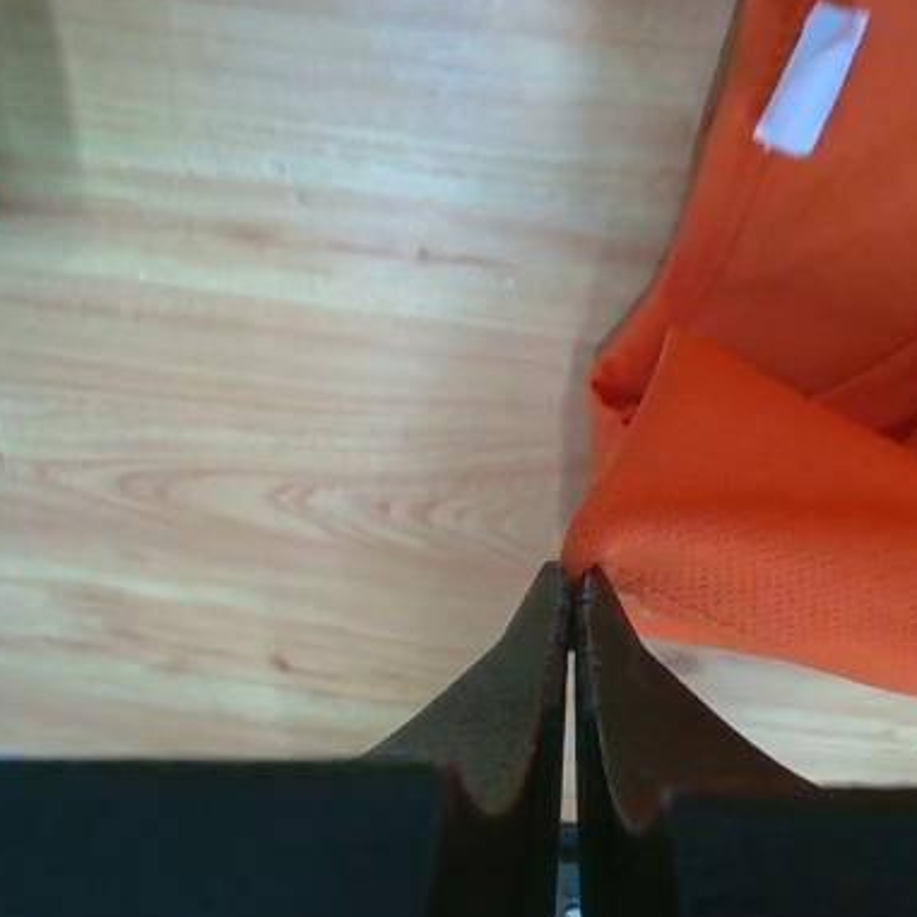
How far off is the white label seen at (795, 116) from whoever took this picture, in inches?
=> From the viewpoint of this photo, the white label seen at (795, 116) is 6.5 inches away.
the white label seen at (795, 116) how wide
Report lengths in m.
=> A grasp on the white label seen at (795, 116) requires a jaw opening of about 0.010 metres.
